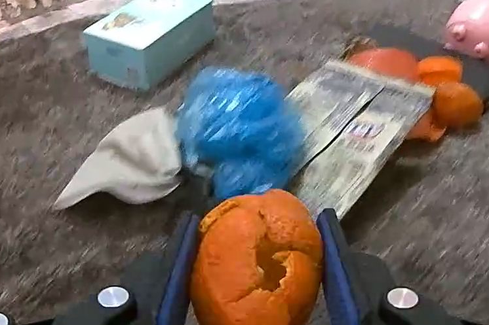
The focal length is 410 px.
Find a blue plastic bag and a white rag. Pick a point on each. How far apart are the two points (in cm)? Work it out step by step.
Blue plastic bag: at (237, 126), depth ≈ 20.7 cm
White rag: at (132, 165), depth ≈ 22.6 cm
Difference in the image plane ≈ 6.6 cm
Depth difference = 22.6 − 20.7 = 1.9 cm
Straight-line distance = √(difference in the image plane² + depth difference²) = √(6.6² + 1.9²) = 6.9 cm
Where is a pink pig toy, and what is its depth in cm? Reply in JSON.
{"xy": [486, 31], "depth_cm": 35.7}
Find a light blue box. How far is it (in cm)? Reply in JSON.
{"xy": [152, 34], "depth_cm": 32.6}
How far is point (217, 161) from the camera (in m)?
0.210
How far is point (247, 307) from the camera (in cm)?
8.7
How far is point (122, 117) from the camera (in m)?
0.305
